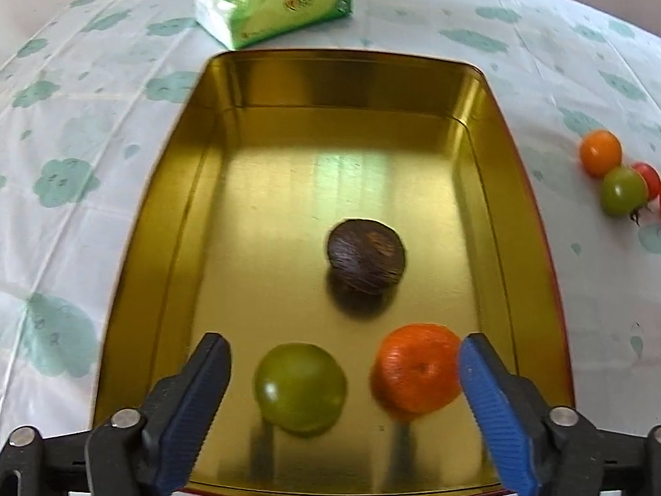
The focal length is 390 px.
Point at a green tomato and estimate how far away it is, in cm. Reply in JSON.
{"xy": [300, 382], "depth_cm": 13.5}
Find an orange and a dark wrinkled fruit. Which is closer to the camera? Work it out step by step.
Orange: pixel (598, 148), depth ~ 23.0 cm
Dark wrinkled fruit: pixel (366, 254), depth ~ 16.9 cm
Compare the depths: 16.9 < 23.0
Answer: dark wrinkled fruit
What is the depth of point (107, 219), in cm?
20.6
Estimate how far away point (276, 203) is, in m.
0.217
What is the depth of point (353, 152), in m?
0.241
